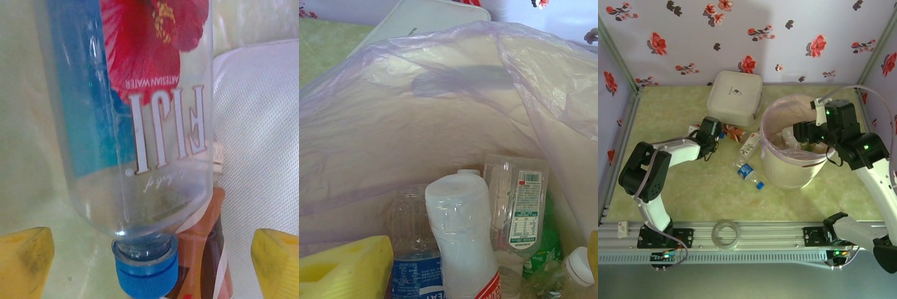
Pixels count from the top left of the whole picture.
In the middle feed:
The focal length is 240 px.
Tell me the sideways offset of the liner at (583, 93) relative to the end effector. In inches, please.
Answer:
right by 2.4
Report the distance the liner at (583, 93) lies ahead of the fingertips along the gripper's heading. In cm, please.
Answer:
8.4
